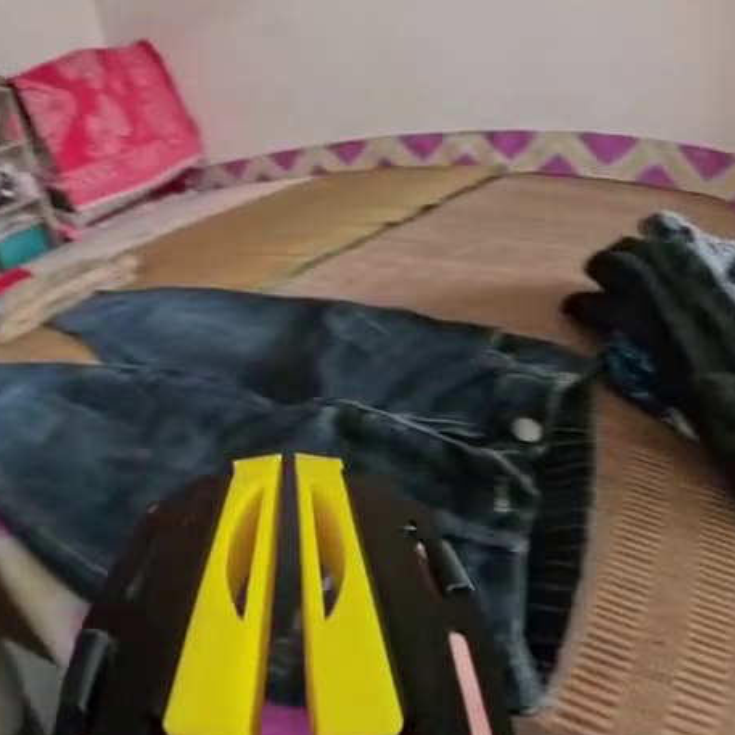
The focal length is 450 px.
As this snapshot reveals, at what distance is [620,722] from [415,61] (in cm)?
257.2

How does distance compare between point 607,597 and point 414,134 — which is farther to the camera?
point 414,134

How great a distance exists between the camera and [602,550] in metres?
0.373

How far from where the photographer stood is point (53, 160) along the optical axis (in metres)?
2.402

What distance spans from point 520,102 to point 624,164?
0.537 metres

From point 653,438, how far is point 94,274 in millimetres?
1335

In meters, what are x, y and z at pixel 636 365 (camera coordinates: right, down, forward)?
(0.336, -0.015, 0.535)

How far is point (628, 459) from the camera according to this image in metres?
0.466

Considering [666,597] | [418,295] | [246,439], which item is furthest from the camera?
[418,295]

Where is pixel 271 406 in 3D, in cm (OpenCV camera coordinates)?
(-11.5, 4.4, 54.2)

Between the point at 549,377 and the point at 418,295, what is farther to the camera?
the point at 418,295

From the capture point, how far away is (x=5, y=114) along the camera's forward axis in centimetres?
232.6

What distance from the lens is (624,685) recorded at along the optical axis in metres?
0.265

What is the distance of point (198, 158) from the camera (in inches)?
121.37

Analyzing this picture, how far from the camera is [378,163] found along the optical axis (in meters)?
2.496

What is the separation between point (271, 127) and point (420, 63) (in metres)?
1.062

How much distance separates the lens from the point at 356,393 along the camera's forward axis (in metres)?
0.561

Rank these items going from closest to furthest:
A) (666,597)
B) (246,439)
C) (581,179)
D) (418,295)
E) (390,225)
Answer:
(666,597)
(246,439)
(418,295)
(390,225)
(581,179)

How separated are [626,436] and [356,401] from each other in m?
0.321

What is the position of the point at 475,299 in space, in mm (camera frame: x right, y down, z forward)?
(181, -116, 779)

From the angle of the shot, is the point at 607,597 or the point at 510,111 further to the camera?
the point at 510,111

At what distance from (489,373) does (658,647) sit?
33.7cm

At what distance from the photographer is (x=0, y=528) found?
411 mm
